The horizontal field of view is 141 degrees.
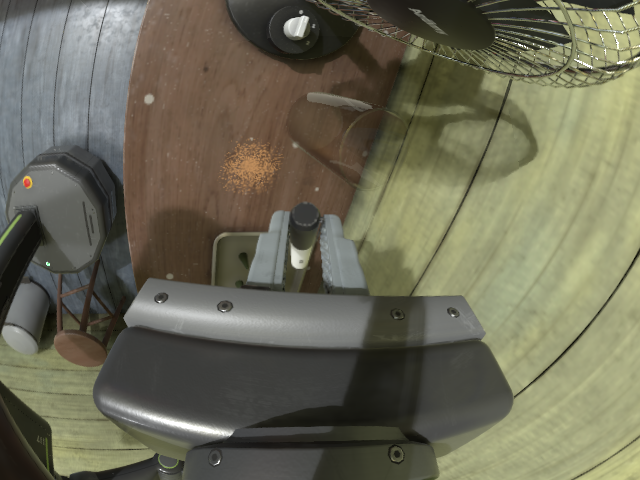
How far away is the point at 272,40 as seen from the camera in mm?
255

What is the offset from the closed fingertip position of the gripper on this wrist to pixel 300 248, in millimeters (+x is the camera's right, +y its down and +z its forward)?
(-5, 14, 18)

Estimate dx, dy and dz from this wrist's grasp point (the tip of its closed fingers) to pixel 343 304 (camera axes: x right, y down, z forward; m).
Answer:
(0.016, 0.028, -0.088)

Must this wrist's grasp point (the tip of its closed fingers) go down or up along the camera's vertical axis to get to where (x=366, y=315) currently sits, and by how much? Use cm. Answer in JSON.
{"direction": "down", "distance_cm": 3.0}

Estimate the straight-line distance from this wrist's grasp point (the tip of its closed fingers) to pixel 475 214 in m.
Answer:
0.259

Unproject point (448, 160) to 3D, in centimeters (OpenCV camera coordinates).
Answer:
(18.7, -11.5, 33.4)

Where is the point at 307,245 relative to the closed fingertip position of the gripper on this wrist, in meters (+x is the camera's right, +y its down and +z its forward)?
(0.001, 0.012, 0.012)

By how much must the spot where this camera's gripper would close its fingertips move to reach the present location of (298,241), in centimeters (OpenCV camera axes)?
(-0.5, 0.9, 0.3)

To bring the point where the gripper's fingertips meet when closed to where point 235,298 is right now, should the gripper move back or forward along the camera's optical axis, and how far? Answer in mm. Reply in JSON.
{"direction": "back", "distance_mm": 92}

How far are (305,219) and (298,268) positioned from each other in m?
0.125

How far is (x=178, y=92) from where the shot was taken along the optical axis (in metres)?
0.270

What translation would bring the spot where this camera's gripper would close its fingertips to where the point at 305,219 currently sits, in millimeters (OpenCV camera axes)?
(1, -3, -21)

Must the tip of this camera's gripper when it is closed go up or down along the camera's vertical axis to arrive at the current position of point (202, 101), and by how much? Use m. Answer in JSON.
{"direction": "up", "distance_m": 0.180}

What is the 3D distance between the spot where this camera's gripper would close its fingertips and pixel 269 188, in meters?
0.280

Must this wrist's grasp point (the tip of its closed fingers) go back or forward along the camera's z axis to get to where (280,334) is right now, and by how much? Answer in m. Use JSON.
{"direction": "back", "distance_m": 0.100}

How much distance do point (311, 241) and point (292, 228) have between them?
24 millimetres

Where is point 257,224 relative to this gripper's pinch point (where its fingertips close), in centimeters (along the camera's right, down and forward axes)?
(-10.2, -1.9, 28.9)

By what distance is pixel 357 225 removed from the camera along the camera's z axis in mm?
519

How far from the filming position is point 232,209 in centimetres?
41.2
